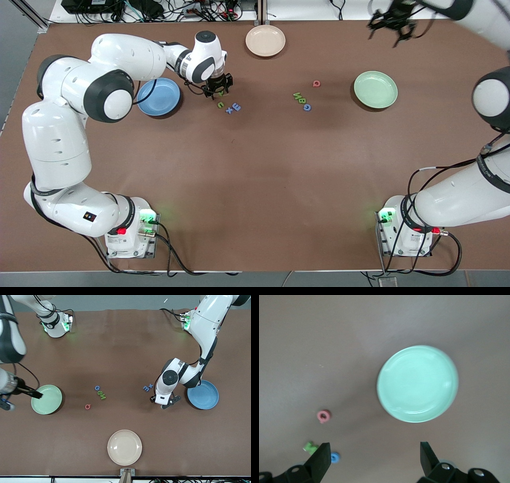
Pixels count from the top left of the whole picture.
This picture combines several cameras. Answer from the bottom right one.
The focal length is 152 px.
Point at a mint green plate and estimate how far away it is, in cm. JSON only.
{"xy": [418, 383], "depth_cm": 40.0}
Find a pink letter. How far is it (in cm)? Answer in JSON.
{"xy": [323, 416], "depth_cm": 42.6}
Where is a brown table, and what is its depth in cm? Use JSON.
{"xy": [318, 346], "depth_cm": 37.5}
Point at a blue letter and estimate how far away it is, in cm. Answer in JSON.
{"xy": [334, 457], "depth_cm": 45.6}
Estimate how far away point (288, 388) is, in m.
0.402
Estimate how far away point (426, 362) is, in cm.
38.5
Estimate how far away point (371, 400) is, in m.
0.413
